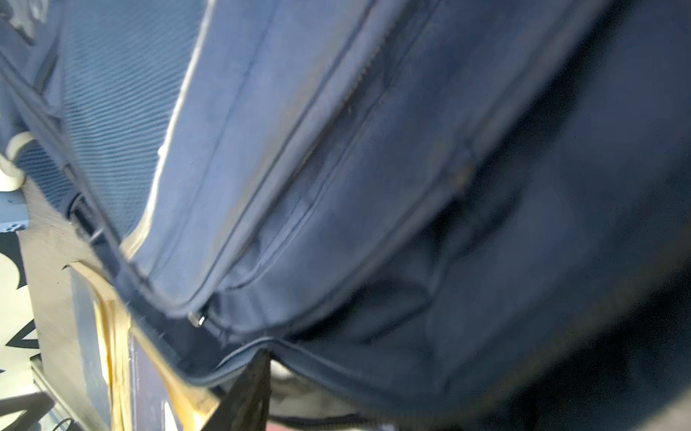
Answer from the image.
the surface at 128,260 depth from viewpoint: 118 mm
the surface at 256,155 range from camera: 72 mm
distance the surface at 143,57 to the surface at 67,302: 454 mm
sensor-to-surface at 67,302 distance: 348 mm
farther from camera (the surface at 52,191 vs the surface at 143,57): the surface at 52,191
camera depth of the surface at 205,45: 68 mm
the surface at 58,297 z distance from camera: 365 mm
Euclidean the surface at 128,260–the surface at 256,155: 99 mm
